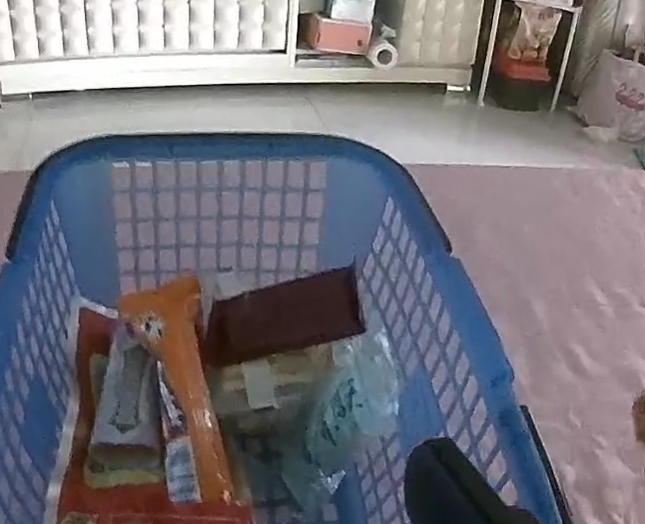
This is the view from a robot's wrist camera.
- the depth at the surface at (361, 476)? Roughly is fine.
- 0.29 m
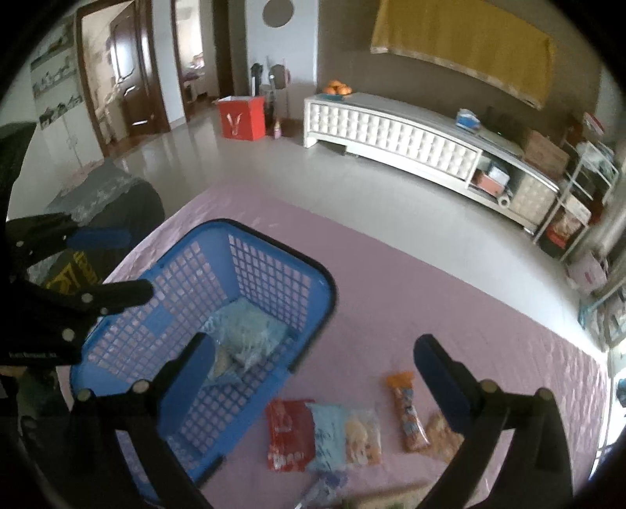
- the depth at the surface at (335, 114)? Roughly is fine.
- 1.27 m
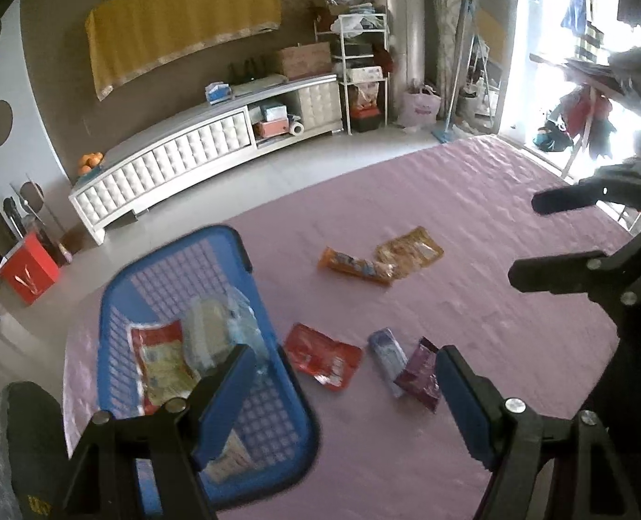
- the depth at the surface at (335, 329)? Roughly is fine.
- 0.34 m
